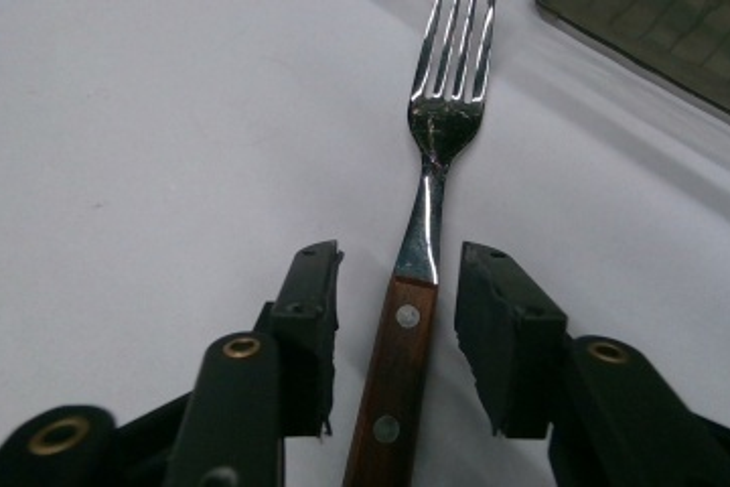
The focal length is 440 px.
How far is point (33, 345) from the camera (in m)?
0.121
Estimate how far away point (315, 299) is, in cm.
7.4
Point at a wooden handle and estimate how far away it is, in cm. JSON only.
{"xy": [380, 463], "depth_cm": 9.7}
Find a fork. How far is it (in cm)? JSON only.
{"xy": [445, 102], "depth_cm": 14.3}
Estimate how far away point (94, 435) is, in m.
0.053
